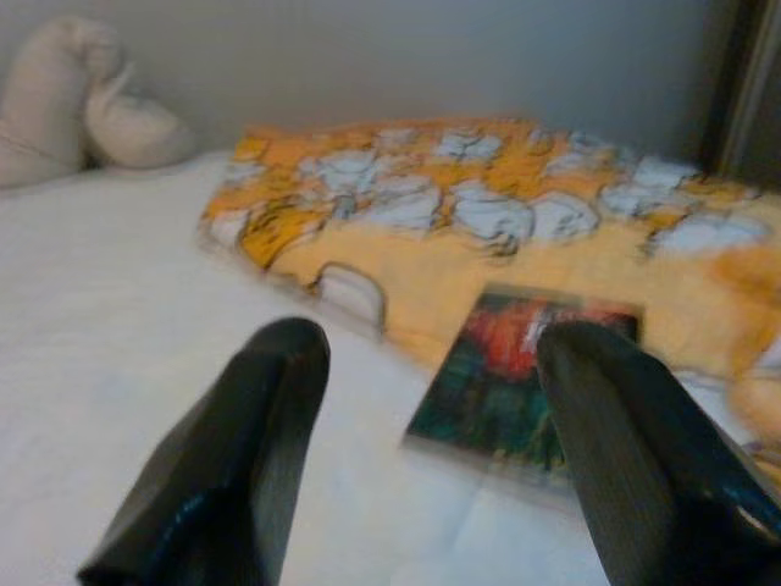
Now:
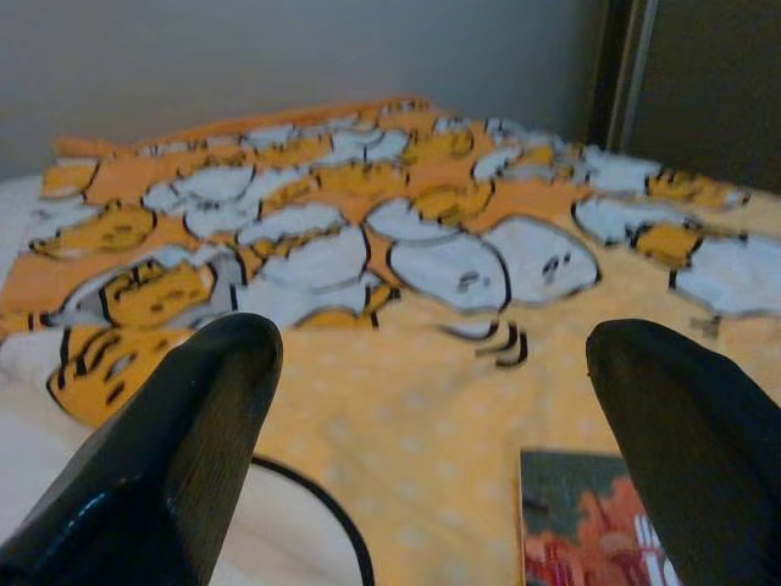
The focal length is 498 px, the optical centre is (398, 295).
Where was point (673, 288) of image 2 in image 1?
[646, 238]
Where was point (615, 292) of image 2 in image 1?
[601, 235]
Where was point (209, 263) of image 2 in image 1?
[334, 199]
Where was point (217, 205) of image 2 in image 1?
[346, 172]
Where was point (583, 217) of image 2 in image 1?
[606, 196]
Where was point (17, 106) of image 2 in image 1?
[227, 101]
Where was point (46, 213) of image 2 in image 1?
[235, 167]
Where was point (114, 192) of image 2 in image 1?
[278, 159]
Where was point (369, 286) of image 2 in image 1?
[434, 219]
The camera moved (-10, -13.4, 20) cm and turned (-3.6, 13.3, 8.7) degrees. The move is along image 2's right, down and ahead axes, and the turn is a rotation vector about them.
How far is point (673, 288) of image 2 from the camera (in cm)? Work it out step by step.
Match in image 1: (646, 238)
Lens distortion: small
Corrected for the turn = (646, 238) rotated by (3.6, -13.3, -8.7) degrees = (504, 186)
Shift in x = 504 − 673 = -169 px
Pixels from centre = 504 − 398 = 106 px
Depth = (focal length × move right − pixels from centre × move ahead) / shift = (498 × (-10) − 106 × 20) / (-169) = (-4980 − 2120) / (-169) = -7100 / (-169) = 42.0 cm
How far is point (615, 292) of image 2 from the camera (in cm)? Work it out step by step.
Match in image 1: (601, 235)
Lens distortion: small
Corrected for the turn = (601, 235) rotated by (3.6, -13.3, -8.7) degrees = (465, 187)
Shift in x = 465 − 615 = -150 px
Pixels from centre = 465 − 398 = 67 px
Depth = (focal length × move right − pixels from centre × move ahead) / shift = (498 × (-10) − 67 × 20) / (-150) = (-4980 − 1340) / (-150) = -6320 / (-150) = 42.1 cm
